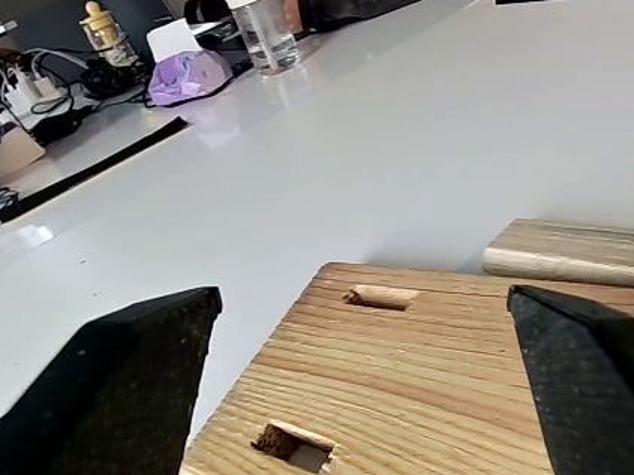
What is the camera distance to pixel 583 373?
6.5cm

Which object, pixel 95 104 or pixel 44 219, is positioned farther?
pixel 95 104

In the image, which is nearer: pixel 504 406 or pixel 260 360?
pixel 504 406

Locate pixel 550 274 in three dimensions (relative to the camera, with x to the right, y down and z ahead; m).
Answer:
(0.115, 0.018, 0.214)

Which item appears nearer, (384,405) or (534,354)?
(534,354)

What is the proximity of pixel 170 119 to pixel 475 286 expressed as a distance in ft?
2.322

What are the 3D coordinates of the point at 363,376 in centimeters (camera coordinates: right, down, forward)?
(2.0, 6.0, 19.0)

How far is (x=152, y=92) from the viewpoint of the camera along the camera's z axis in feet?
2.754

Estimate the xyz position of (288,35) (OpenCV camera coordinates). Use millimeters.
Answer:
(-46, -340, 798)

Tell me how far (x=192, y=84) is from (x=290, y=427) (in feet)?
2.440

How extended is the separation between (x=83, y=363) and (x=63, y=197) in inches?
26.05

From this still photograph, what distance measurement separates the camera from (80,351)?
0.218ft

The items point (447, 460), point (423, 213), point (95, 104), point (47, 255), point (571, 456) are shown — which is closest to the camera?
point (571, 456)

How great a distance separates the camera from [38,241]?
537 millimetres

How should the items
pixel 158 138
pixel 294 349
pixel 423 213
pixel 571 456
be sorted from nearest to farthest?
pixel 571 456 < pixel 294 349 < pixel 423 213 < pixel 158 138

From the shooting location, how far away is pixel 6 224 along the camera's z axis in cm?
62.5

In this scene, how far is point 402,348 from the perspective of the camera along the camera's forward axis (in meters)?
0.195

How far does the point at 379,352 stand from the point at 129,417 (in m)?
0.146

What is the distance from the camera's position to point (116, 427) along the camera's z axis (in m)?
0.061

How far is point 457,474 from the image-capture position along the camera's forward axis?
0.474ft

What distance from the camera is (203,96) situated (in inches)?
33.05

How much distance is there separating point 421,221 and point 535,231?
0.093 metres

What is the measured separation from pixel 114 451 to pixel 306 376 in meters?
0.145
